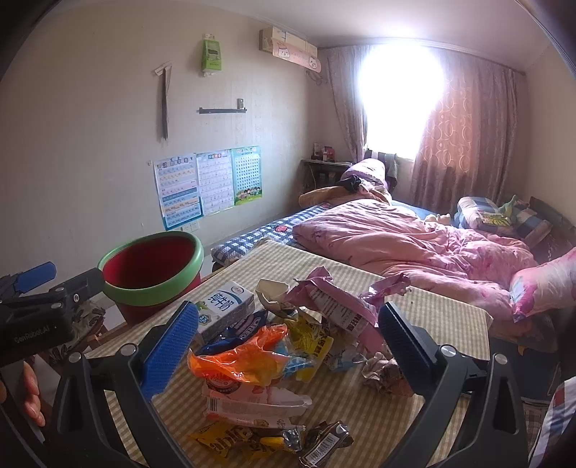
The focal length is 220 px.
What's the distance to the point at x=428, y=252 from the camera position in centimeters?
92.4 cm
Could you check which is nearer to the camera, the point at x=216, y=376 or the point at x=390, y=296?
the point at x=216, y=376
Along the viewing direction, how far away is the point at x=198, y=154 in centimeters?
168.2 cm
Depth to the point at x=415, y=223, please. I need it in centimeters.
119.3 cm
